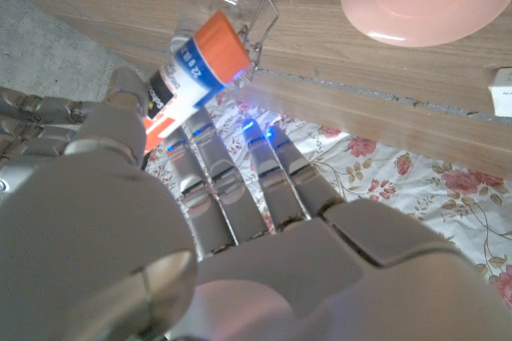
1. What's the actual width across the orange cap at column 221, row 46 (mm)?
17 mm
